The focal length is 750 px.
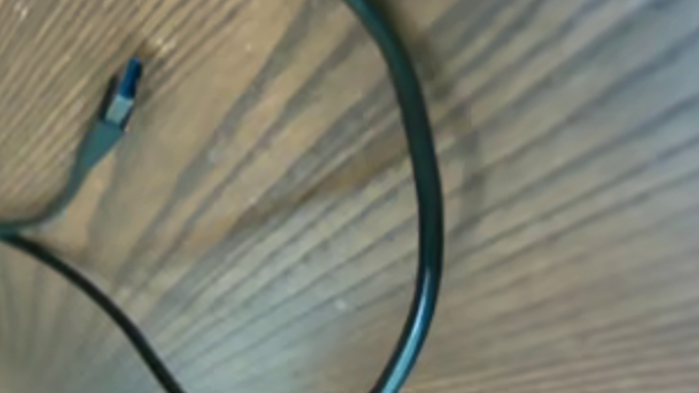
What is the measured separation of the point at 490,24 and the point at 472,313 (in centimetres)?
9.0

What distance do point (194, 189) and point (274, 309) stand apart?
0.05 metres

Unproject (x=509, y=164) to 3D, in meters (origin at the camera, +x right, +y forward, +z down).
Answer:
(0.033, 0.171, -0.007)

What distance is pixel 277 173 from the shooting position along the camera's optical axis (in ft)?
0.65

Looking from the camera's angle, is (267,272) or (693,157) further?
(267,272)

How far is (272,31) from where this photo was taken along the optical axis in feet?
0.54

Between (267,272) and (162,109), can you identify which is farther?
(267,272)

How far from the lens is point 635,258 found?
17.8 cm

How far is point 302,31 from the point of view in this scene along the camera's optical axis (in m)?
0.16

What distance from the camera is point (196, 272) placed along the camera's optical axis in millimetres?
245

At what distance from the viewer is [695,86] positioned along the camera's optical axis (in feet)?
0.48

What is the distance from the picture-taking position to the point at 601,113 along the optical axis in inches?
6.10

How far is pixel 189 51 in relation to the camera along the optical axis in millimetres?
176

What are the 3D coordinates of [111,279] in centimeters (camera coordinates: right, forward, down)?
(-8.9, 26.9, 3.1)

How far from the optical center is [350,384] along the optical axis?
260mm

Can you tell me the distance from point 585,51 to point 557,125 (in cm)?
1.8

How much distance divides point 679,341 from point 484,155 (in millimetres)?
68

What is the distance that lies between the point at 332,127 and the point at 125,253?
10.9 centimetres

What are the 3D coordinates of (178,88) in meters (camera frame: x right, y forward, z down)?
(-0.044, 0.187, -0.028)

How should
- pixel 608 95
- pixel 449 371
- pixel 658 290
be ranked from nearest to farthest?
pixel 608 95 < pixel 658 290 < pixel 449 371

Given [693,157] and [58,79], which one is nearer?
[693,157]

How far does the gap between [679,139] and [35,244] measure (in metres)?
0.22

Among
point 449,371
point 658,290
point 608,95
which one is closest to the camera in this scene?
point 608,95
